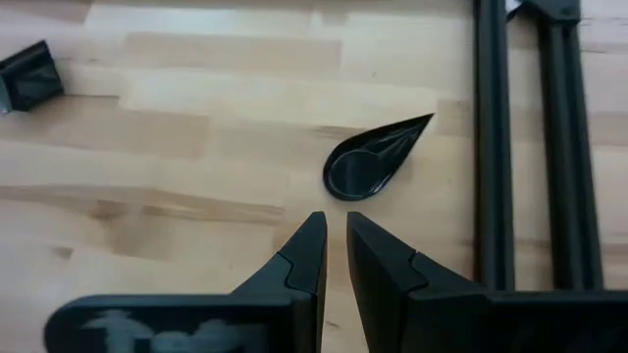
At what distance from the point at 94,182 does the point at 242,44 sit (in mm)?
186

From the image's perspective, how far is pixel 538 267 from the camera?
22.4 cm

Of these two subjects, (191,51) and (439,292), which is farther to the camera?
(191,51)

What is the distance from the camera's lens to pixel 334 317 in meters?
0.23

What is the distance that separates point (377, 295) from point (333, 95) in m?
0.23

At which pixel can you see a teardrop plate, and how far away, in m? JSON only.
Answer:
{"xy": [374, 164], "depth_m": 0.249}

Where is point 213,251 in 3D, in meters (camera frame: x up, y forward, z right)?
(-0.063, 0.257, -0.080)

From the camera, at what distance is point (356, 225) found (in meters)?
0.09

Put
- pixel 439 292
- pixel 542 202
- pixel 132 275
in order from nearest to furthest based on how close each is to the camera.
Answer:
1. pixel 439 292
2. pixel 542 202
3. pixel 132 275

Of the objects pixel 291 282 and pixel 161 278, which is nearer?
pixel 291 282

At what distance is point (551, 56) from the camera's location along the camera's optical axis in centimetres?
25.4

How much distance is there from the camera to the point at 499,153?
23.6cm

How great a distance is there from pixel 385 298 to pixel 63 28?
428mm

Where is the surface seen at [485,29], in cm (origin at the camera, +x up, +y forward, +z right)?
(12.0, 26.5, 14.4)

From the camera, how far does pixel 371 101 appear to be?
27.6 centimetres

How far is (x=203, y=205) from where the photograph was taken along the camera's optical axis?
0.878 feet

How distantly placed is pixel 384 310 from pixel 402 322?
1.0cm

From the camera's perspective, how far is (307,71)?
0.29 metres
